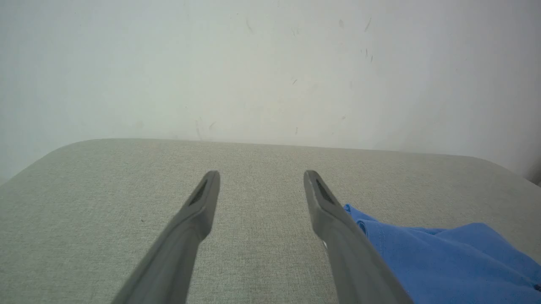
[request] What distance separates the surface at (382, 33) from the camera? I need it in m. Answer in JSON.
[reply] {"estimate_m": 0.476}
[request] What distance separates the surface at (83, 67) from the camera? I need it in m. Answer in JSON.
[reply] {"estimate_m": 0.455}
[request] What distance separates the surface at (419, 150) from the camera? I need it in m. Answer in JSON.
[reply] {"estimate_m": 0.666}
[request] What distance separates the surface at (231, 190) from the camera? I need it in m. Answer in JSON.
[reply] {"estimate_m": 0.291}
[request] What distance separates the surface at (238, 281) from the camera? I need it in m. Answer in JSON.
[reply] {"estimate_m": 0.186}
